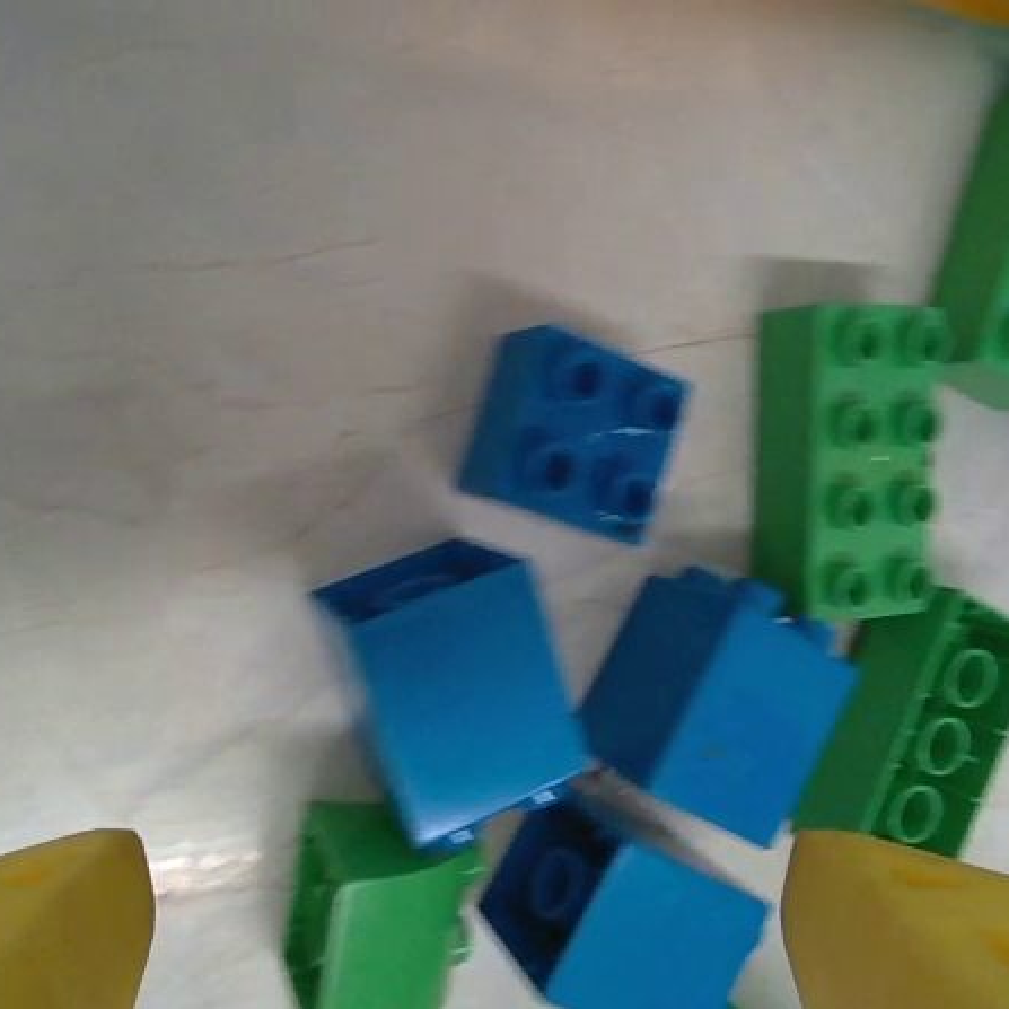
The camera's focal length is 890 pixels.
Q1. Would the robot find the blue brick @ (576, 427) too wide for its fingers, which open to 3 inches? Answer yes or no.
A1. No

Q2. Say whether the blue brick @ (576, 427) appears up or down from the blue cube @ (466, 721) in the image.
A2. up

